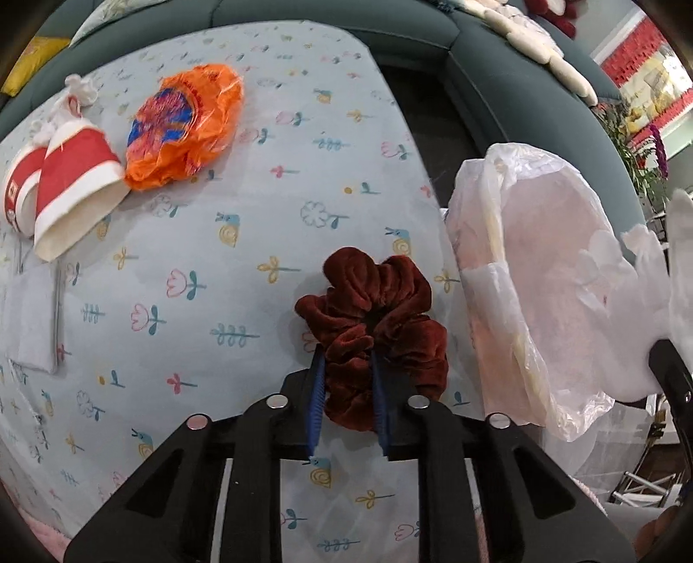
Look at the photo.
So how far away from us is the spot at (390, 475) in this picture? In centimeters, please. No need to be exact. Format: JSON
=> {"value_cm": 12}
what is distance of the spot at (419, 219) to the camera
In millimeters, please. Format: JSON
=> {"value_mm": 159}
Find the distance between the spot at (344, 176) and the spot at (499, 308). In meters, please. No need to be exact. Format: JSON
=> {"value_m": 0.12}
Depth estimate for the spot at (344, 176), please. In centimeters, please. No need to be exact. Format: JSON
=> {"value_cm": 16}
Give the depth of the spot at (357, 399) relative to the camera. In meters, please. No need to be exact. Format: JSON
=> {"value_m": 0.11}
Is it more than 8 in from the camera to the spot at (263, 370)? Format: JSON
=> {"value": false}
